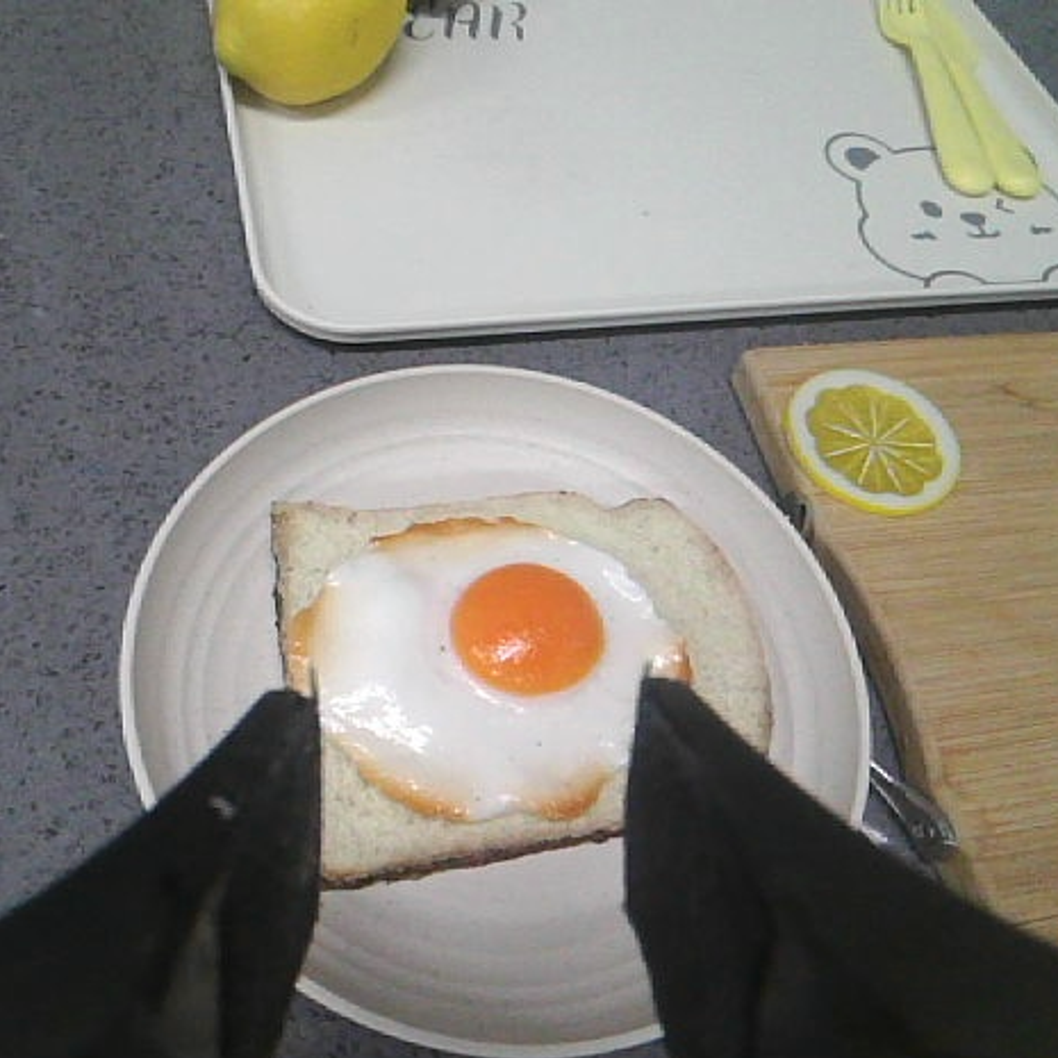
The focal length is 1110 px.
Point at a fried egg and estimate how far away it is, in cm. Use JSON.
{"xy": [481, 649], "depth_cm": 29.6}
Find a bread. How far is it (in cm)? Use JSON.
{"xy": [374, 840], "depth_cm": 27.3}
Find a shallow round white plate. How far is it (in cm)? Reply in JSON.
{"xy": [501, 961], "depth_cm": 27.6}
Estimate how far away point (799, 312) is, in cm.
41.8
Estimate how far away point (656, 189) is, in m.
0.455
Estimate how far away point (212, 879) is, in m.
0.078
